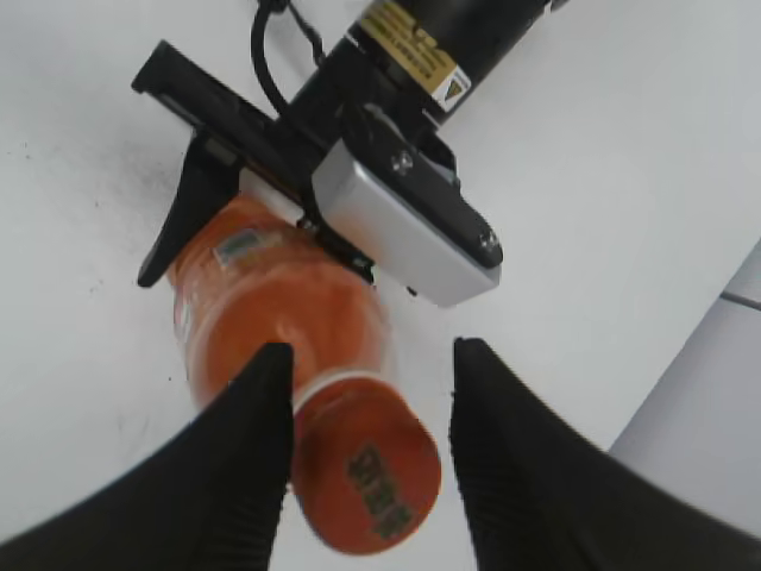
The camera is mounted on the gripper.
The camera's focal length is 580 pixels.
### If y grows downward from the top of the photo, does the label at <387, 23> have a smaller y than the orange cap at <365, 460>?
yes

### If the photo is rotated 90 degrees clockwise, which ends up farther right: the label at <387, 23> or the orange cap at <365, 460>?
the label

